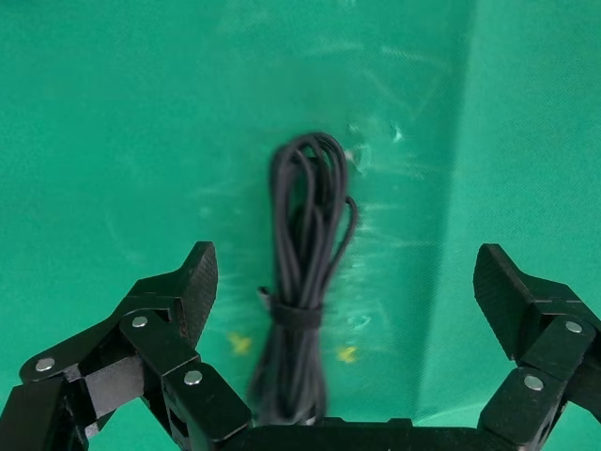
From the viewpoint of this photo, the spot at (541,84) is 20 centimeters away.
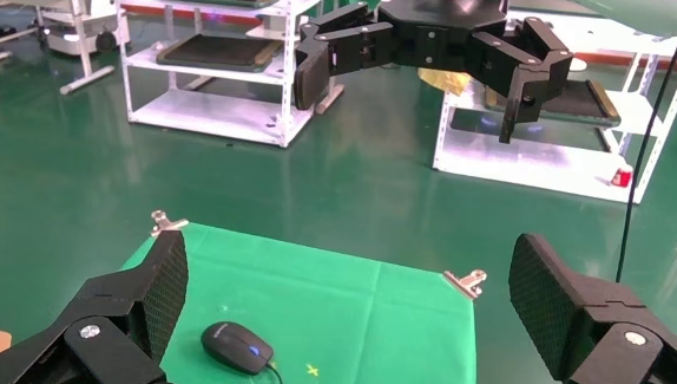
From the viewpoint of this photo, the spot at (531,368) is 160 centimeters away.
